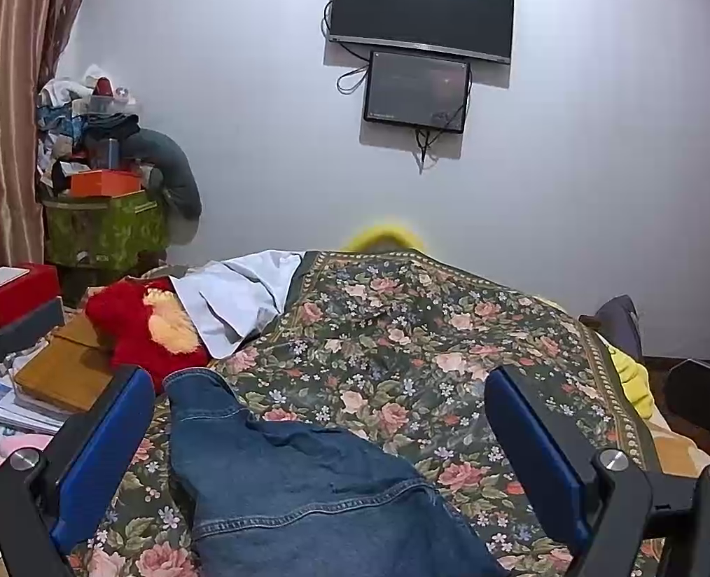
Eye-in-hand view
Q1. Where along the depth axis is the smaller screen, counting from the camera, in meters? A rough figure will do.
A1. Its depth is about 1.5m.

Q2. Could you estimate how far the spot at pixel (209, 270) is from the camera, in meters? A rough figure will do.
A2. It's about 1.0m away.

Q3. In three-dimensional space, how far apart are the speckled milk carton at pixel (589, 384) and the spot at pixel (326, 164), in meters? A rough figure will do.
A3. I can't answer that: there isn't a speckled milk carton in the photo.

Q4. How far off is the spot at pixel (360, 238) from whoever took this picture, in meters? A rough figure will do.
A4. Roughly 1.8m from the viewpoint.

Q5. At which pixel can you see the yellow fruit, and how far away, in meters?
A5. I can't find the yellow fruit in this picture.

